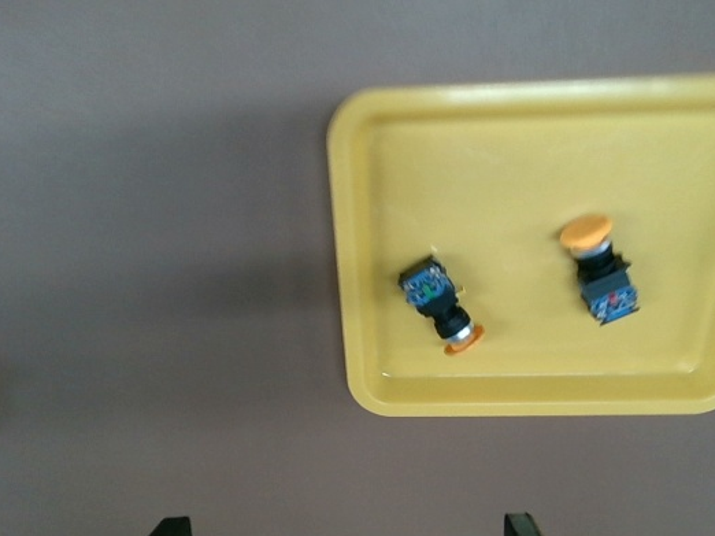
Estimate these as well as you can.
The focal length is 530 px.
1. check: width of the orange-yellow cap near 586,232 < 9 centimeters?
Yep
